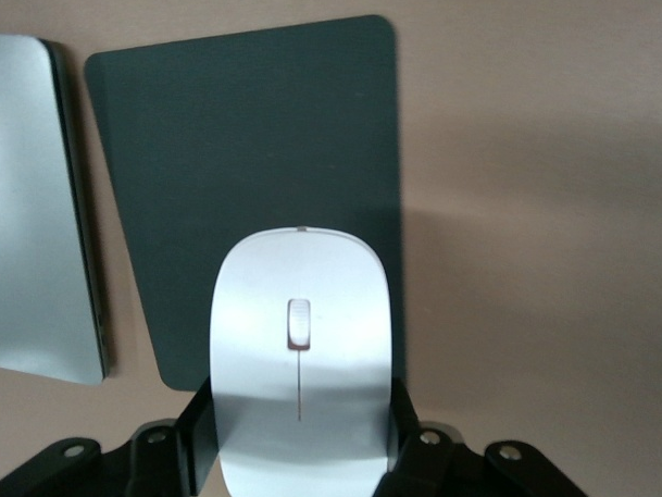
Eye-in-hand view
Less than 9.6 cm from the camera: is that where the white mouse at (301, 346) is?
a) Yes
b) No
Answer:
b) No
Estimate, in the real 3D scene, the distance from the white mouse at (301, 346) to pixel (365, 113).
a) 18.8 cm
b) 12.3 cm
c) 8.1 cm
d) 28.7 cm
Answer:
b) 12.3 cm
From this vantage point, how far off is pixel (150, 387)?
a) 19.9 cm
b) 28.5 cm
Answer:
b) 28.5 cm
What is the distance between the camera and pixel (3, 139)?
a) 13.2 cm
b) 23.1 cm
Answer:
b) 23.1 cm
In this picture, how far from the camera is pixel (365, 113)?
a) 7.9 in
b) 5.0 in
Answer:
a) 7.9 in
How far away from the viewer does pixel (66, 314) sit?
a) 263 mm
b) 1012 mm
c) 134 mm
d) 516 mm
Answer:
a) 263 mm
